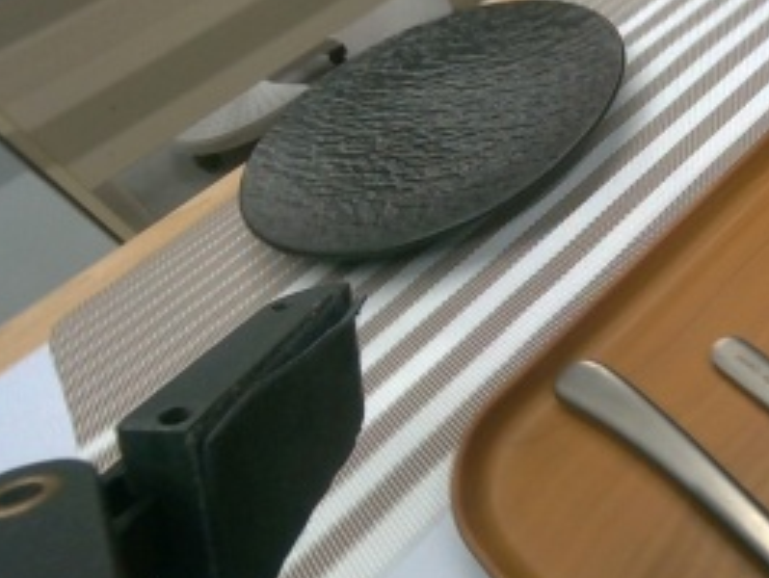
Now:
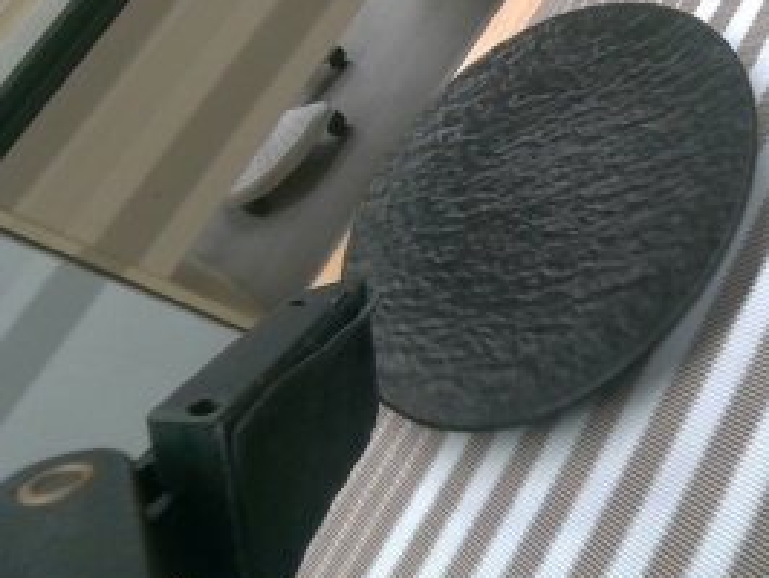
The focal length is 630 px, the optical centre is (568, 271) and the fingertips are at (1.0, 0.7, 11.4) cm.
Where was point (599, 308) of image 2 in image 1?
[456, 196]
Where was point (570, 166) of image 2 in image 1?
[478, 106]
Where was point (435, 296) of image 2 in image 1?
[330, 174]
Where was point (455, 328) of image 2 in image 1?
[338, 197]
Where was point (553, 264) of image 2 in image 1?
[435, 167]
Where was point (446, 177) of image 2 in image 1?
[377, 96]
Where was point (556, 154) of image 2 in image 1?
[470, 97]
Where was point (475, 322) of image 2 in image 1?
[356, 196]
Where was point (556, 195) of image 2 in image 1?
[459, 123]
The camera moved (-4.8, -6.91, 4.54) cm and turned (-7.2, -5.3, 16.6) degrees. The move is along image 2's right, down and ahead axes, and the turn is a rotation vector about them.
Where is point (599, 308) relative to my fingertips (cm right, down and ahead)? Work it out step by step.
In image 1: (456, 196)
Lens distortion: small
With the camera's turn undone = (456, 196) rotated by (7.2, 5.3, -16.6) degrees = (485, 144)
Parallax in y = 144 - 308 = -164 px
Pixels from centre = 144 - 271 = -127 px
Depth = (focal length * move down - pixels from centre * move ahead) / parallax = (630 * (-6.91) - (-127) * 4.54) / (-164) = (-4353.3 - (-576.58)) / (-164) = -3776.72 / (-164) = 23.0 cm
Right of the camera = (x - centre x) * depth / focal length = (599 - 568) * 23.0 / 630 = 1.1 cm
Down from the camera = (y - centre y) * depth / focal length = (308 - 271) * 23.0 / 630 = 1.4 cm
From the fingertips = (right, down, depth) - fingertips = (1.1, 1.4, 23.0) - (1.0, 0.7, 11.4) = (0.1, 0.7, 11.6) cm
Between the fingers? no
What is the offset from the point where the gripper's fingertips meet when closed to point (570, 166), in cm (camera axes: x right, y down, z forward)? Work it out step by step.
In image 1: (478, 106)
Lens distortion: small
With the camera's turn undone = (478, 106) rotated by (7.2, 5.3, -16.6) degrees = (478, 47)
Parallax in y = 47 - 166 = -119 px
Pixels from centre = 47 - 271 = -224 px
Depth = (focal length * move down - pixels from centre * move ahead) / parallax = (630 * (-6.91) - (-224) * 4.54) / (-119) = (-4353.3 - (-1016.96)) / (-119) = -3336.34 / (-119) = 28.0 cm
Right of the camera = (x - centre x) * depth / focal length = (570 - 568) * 28.0 / 630 = 0.1 cm
Down from the camera = (y - centre y) * depth / focal length = (166 - 271) * 28.0 / 630 = -4.7 cm
From the fingertips = (right, down, depth) - fingertips = (0.1, -4.7, 28.0) - (1.0, 0.7, 11.4) = (-0.9, -5.4, 16.6) cm
Between the fingers? no
